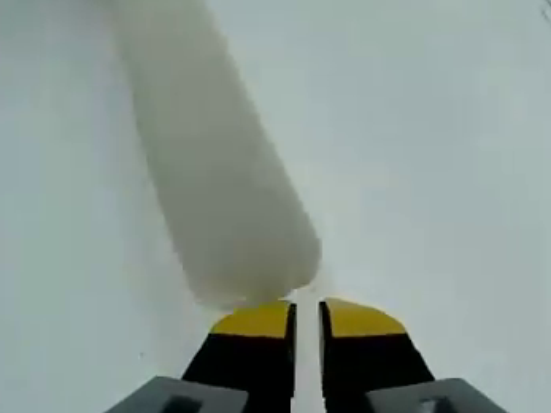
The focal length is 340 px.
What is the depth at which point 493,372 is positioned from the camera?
0.145 meters

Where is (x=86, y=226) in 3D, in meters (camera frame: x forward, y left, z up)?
(0.169, 0.107, -0.015)

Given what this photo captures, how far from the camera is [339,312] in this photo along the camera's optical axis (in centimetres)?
10.2

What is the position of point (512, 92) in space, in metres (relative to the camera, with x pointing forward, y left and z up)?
(0.187, -0.170, 0.076)

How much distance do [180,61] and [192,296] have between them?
14.1cm

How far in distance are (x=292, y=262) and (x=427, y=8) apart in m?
0.212

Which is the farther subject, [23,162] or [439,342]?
[23,162]

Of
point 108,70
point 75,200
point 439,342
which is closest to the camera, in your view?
point 439,342

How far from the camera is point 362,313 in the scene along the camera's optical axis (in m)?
0.099

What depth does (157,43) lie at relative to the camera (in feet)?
0.647

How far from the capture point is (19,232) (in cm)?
16.8

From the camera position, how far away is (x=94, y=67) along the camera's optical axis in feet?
0.637

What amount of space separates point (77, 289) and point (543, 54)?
0.383 metres

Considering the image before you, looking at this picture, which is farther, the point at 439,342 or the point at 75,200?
the point at 75,200

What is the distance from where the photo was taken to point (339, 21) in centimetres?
20.1

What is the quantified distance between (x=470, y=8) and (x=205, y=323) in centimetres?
29.7

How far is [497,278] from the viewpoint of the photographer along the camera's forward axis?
15.8 centimetres

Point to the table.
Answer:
(459,131)
